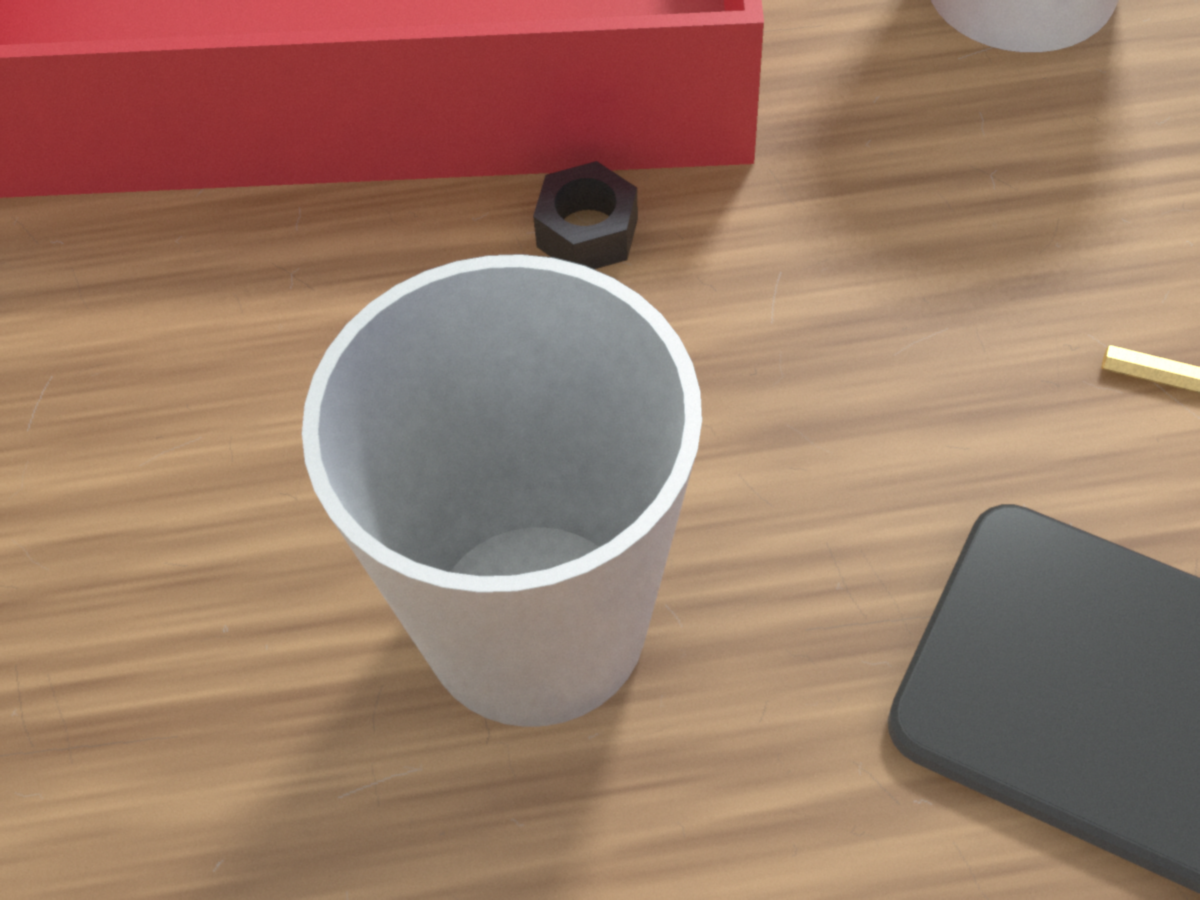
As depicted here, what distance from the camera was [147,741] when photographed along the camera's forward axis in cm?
37.3

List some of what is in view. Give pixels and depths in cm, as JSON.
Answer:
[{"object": "cup", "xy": [510, 473], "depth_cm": 37.7}]

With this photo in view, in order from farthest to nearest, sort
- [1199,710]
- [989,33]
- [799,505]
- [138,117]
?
[989,33] > [138,117] > [799,505] > [1199,710]

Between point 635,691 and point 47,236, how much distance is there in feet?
0.71

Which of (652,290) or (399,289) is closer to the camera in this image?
(399,289)

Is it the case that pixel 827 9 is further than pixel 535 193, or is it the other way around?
pixel 827 9

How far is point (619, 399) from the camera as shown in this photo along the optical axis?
343mm

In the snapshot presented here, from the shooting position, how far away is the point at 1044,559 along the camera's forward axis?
38.0 cm

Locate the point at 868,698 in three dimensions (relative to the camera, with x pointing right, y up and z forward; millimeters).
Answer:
(62, -57, 372)

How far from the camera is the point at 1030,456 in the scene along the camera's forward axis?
405mm

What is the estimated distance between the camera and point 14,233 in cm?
45.5

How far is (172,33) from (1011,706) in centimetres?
31.6

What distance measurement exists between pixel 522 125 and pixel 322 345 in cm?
8.2

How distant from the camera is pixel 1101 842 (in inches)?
13.70

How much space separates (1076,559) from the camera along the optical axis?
1.247 feet

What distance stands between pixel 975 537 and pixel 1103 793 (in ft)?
0.22

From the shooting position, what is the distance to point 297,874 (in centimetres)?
35.6

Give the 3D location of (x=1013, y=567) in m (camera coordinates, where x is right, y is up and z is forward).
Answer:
(0.097, -0.028, 0.380)
